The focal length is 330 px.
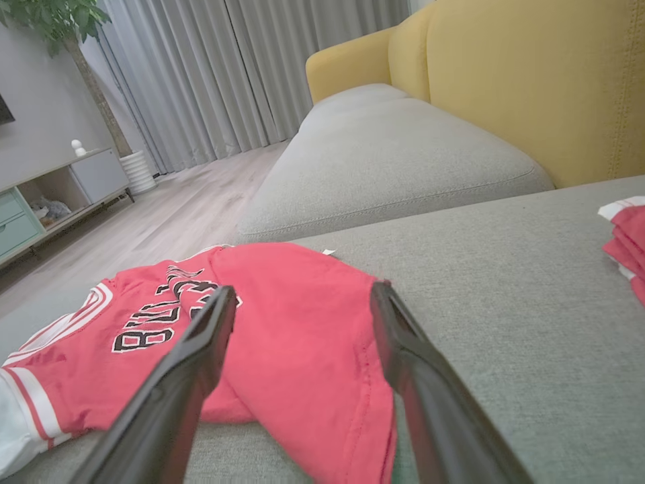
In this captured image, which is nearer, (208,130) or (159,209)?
(159,209)

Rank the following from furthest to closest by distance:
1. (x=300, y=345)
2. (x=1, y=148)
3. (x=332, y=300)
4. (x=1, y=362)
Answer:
(x=1, y=148)
(x=1, y=362)
(x=332, y=300)
(x=300, y=345)

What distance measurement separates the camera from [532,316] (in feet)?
0.675

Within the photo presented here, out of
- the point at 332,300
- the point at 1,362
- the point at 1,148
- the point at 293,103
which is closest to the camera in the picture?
the point at 332,300

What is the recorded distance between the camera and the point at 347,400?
0.169 metres

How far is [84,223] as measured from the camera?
2.630 meters

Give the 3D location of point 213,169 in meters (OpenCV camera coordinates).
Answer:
(-1.051, -0.704, 3.200)

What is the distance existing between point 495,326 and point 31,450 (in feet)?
1.012

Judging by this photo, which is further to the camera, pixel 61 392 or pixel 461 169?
pixel 461 169

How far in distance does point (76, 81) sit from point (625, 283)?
12.668 ft

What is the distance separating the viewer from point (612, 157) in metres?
0.470

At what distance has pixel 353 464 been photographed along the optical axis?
0.142 meters

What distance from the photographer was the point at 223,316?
9.1 centimetres

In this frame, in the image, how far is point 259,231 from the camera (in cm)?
58.9

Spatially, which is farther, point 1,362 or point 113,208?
point 113,208

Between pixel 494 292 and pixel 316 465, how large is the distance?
0.162 metres

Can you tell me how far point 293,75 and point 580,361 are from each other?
11.861 feet

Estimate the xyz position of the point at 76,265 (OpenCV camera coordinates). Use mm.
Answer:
(-1384, 130, 1747)

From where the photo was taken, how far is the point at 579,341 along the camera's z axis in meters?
0.183

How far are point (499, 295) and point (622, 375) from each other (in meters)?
0.078

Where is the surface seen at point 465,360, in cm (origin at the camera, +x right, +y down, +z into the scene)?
(8.0, 6.7, 18.7)

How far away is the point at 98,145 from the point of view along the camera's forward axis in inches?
116.62

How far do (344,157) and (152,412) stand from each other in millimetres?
707
